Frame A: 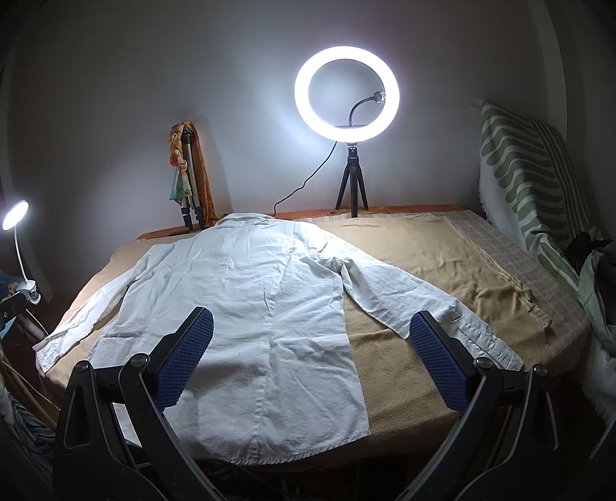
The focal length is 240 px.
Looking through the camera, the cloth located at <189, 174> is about 60.5 cm away.
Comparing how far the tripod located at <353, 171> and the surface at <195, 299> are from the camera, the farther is the tripod located at <353, 171>.
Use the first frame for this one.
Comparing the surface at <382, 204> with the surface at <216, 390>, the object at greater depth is the surface at <382, 204>.
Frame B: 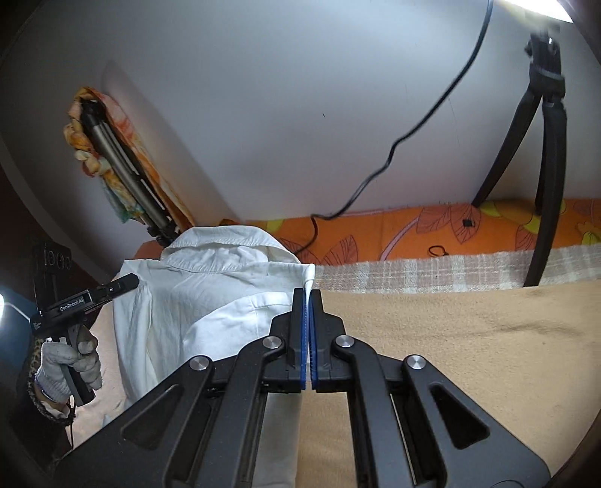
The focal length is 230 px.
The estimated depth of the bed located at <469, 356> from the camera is 11.5 cm.
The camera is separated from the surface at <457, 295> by 15.2 cm.
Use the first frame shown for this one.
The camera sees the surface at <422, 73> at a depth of 51.4 cm.
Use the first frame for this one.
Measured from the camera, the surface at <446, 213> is 63.5 cm away.
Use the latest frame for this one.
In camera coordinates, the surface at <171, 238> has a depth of 33.1 cm.
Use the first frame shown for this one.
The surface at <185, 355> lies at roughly 8.0 cm from the camera.
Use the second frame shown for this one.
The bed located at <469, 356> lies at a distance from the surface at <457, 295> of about 5.2 cm.
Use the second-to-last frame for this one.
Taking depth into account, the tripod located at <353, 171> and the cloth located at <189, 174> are 46.9 cm apart.
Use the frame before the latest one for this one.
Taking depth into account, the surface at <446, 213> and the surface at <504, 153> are 29.5 cm apart.
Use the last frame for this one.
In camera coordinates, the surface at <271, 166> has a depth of 25.5 cm.
